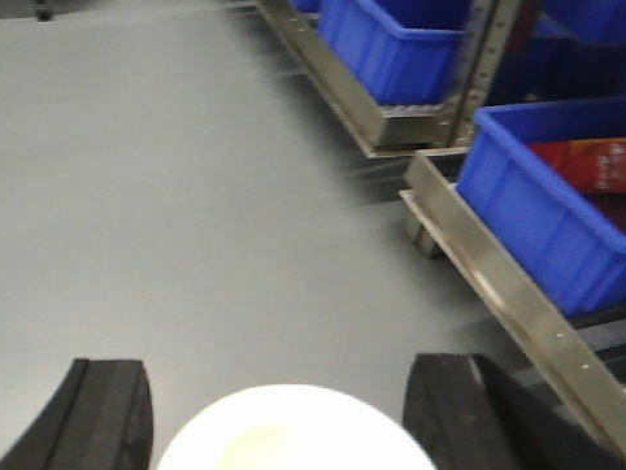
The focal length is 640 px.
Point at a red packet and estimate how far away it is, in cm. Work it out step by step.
Location: (621, 165)
Endpoints: (610, 138), (610, 192)
Span in pixels = 192 - 138 = 54 px
Actual span ~ 10.1 cm
Depth = focal length * actual span / span in pixels = 640 * 10.1 / 54 = 119.7 cm
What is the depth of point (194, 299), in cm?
140.7
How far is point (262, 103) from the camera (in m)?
2.059
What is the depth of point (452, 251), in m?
1.310
